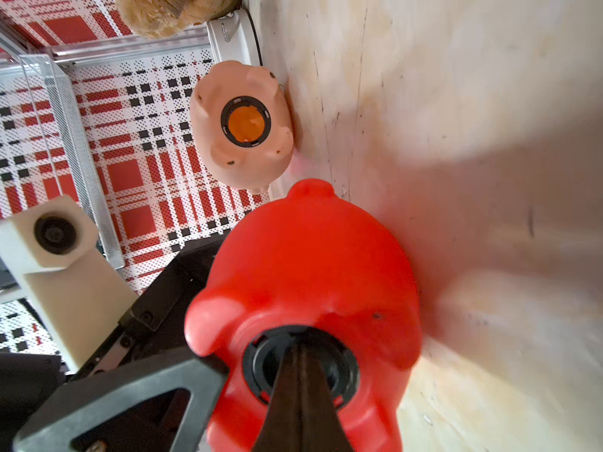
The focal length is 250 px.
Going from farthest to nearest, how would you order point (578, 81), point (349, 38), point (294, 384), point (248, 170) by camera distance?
point (248, 170) → point (349, 38) → point (294, 384) → point (578, 81)

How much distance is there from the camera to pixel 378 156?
0.132m

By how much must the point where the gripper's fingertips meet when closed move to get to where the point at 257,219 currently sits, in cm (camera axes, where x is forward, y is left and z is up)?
(1.8, 1.9, 5.2)

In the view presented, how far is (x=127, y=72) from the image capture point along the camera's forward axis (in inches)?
25.95

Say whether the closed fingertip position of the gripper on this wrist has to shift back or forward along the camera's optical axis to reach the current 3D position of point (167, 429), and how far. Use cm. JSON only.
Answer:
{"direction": "forward", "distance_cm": 2.4}

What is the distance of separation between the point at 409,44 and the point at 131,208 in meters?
0.750

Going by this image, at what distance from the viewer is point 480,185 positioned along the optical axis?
0.268 ft

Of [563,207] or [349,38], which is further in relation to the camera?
[349,38]

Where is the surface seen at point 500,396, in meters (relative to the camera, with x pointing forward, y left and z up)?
(0.097, -0.075, -0.060)

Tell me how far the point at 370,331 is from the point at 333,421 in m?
0.033

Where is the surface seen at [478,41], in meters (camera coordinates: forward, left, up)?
(0.070, -0.049, 0.048)

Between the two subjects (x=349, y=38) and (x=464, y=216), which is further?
(x=349, y=38)

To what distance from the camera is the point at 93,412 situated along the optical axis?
0.095 meters

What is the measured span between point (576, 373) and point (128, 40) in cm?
90.4

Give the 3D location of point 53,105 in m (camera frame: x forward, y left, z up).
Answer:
(0.583, 0.585, 0.265)

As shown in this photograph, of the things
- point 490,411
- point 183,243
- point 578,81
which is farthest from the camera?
point 183,243

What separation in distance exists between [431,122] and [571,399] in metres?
0.089

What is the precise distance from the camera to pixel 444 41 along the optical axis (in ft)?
0.259

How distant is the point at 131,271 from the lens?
2.177ft

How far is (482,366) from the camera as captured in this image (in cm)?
10.2

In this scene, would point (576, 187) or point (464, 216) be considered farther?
point (464, 216)

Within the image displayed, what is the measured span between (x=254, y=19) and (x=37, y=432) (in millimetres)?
377

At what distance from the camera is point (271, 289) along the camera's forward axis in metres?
0.086

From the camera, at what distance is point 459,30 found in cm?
7.4

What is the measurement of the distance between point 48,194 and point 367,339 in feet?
2.745

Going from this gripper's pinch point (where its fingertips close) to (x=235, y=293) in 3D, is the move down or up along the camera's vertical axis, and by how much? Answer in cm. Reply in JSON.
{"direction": "up", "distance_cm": 2.8}

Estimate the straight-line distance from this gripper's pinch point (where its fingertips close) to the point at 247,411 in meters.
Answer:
0.032
